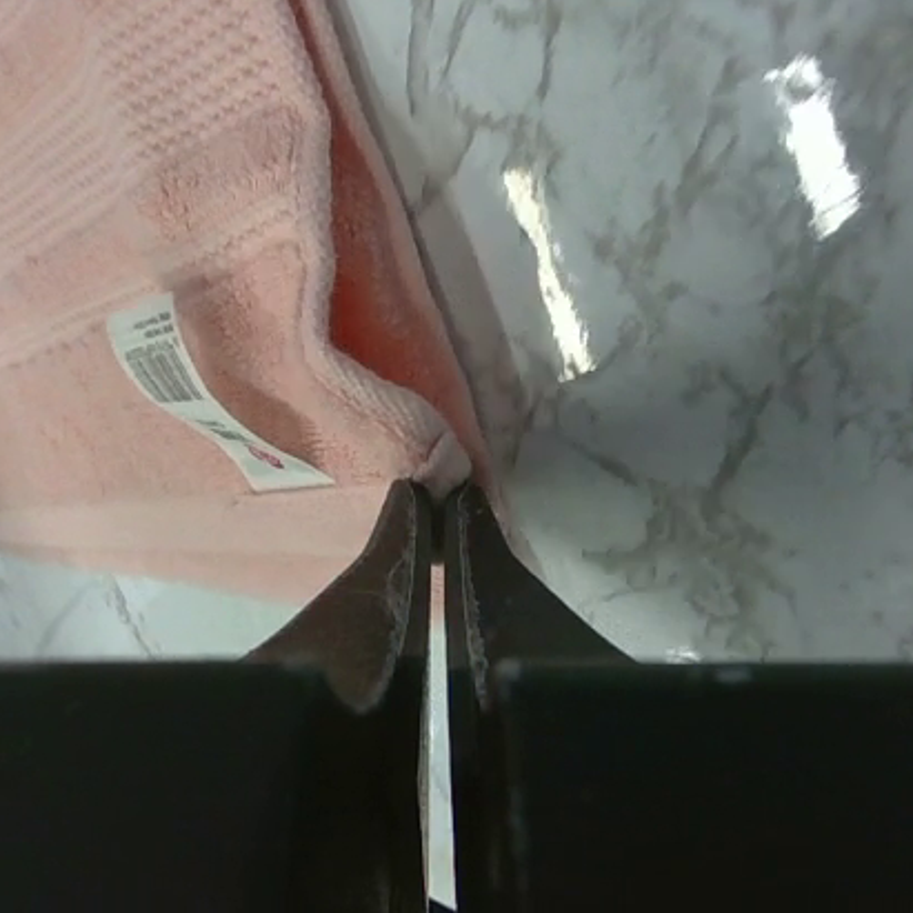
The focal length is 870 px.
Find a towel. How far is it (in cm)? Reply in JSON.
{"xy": [49, 89], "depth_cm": 19.0}
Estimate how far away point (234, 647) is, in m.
0.260
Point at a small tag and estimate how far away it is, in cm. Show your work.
Position in the image: (143, 334)
Edge pixels: (127, 309), (281, 487)
Size in pixels = √((281 - 127)² + (487 - 309)²) = 235 px
Actual size ≈ 5.4 cm
Depth = focal length · actual size / size in pixels = 870 · 5.4 / 235 = 20.0 cm
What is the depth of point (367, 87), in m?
0.137
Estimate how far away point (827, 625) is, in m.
0.118
